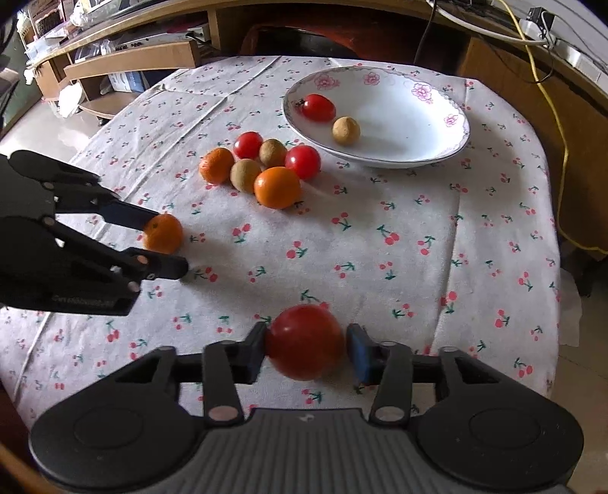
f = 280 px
If a robot sorting these two by position mixed up its rule and ordered them right-to-left instead of left-to-right, which comes first, the orange at 163,239 or the large red tomato at 304,342?
The large red tomato
Which way would you flick the large red tomato at 304,342, right or left from the camera's view, to widen its gap to the orange at 163,239?
Right
